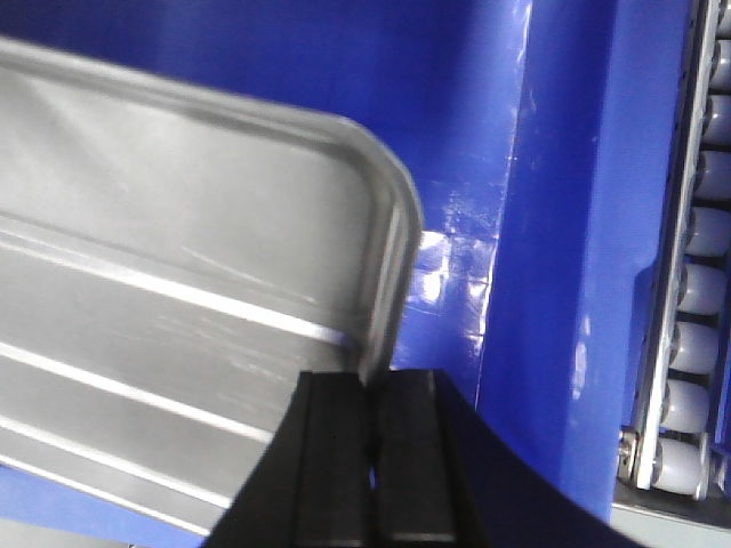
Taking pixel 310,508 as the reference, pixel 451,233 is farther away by 28.3 centimetres.
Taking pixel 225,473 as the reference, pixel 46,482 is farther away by 4.7 centimetres.
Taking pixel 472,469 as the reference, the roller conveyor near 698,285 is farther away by 27.2 centimetres.
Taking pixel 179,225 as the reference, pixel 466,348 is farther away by 20.2 centimetres.
